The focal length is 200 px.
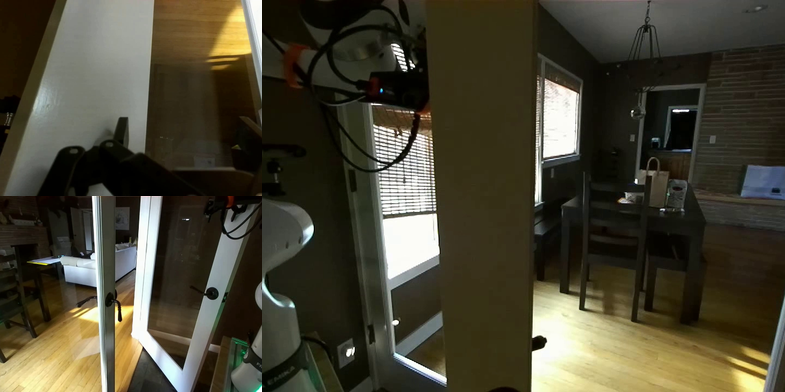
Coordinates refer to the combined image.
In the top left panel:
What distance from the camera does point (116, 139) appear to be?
127 mm

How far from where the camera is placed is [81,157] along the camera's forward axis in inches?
4.19

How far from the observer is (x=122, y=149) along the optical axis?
0.113 m

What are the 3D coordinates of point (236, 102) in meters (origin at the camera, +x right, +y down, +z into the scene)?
(0.523, 0.023, 0.963)

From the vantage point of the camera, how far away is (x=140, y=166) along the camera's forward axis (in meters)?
0.089

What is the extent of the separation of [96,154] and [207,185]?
0.062 metres

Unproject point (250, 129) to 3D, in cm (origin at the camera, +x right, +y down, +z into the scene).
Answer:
(8.3, 2.2, 13.4)

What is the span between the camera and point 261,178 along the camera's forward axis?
75 mm

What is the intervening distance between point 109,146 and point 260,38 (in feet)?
3.415

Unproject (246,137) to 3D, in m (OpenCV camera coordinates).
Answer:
(0.083, 0.028, 0.137)

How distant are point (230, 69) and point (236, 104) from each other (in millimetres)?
208

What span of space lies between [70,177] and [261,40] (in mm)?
1064

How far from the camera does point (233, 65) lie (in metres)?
1.059

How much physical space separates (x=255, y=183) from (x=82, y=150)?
0.272ft

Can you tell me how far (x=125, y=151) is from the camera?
0.363 feet

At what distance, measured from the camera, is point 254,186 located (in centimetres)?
7.1

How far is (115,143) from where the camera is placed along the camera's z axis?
4.65 inches
